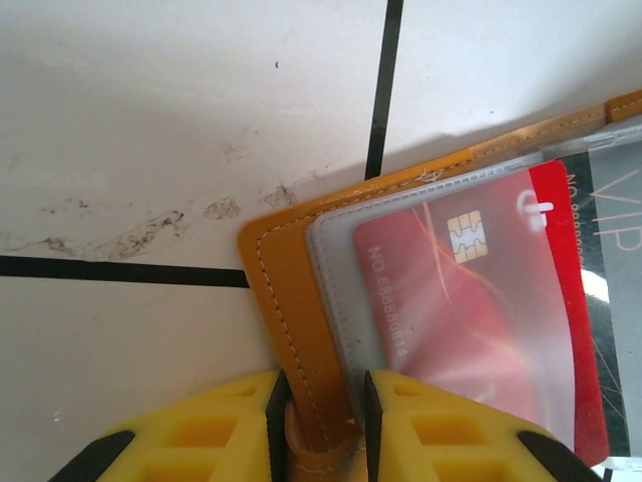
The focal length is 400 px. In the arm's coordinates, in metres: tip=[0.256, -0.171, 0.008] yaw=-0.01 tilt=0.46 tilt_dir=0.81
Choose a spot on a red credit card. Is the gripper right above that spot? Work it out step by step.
Red credit card: pixel (471, 311)
Going straight down, the gripper lands at: (325, 388)
Gap right in the picture ≈ 0.034 m
Gap up in the picture ≈ 0.017 m
Picture right, in the arm's axes = (cos(yaw), sin(yaw)) = (cos(-0.01), sin(-0.01)) = (1.000, -0.010)
Picture up, in the arm's axes = (-sin(yaw), cos(yaw)) = (0.010, 1.000)
Move = gap right × picture right + gap up × picture up = 0.034 × (1.000, -0.010) + 0.017 × (0.010, 1.000) = (0.034, 0.017) m
Goal = tip + move = (0.256, -0.171) + (0.034, 0.017) = (0.290, -0.154) m
Length of the move = √(0.034² + 0.017²) = 0.038 m
Lined up (within 0.02 m)? 0.038 ≥ 0.02, so no
